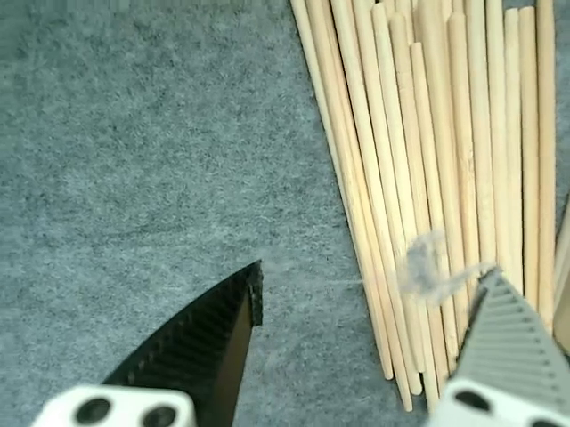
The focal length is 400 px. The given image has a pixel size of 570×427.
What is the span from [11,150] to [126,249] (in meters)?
0.064

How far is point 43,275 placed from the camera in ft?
0.628

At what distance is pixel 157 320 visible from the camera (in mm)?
195

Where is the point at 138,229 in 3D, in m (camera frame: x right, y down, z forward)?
(-0.066, 0.008, 0.181)

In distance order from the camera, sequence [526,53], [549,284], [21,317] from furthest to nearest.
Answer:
[21,317], [549,284], [526,53]

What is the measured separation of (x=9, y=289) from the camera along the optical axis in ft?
0.640

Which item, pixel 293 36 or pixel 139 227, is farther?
pixel 139 227

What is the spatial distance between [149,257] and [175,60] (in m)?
0.087

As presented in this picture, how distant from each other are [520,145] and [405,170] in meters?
0.045

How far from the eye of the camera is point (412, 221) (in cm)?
16.4

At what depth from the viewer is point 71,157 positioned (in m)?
0.173

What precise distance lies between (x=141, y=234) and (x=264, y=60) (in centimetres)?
9.3

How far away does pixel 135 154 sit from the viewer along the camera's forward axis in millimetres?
170

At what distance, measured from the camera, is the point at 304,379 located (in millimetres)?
200

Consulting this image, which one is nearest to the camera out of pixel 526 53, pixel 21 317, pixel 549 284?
pixel 526 53

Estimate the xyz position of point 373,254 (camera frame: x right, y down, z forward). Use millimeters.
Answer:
(37, 18, 170)

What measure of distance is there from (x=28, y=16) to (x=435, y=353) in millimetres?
220

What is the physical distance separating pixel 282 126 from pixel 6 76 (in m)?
0.115

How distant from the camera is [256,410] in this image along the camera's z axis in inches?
8.17

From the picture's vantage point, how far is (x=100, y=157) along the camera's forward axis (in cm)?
17.2

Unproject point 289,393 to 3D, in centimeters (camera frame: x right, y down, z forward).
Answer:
(0.2, 9.1, 20.3)

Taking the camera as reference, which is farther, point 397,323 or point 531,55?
point 397,323

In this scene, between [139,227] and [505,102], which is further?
[139,227]
